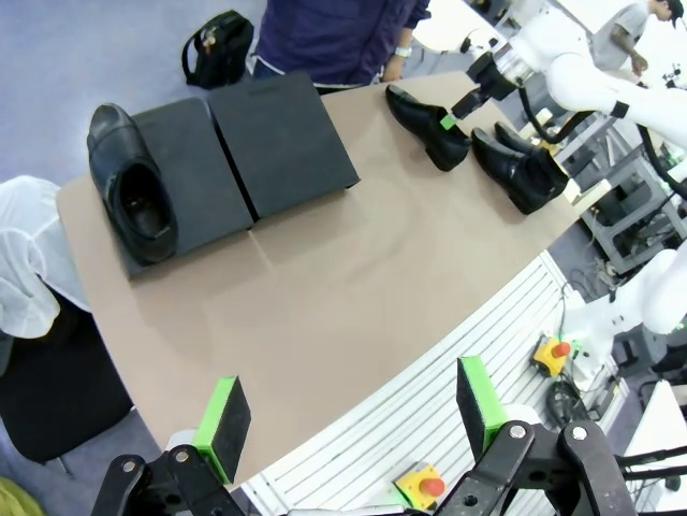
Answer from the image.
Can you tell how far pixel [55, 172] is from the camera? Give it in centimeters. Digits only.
146
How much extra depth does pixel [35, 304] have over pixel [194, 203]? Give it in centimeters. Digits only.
25
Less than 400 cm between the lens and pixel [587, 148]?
yes
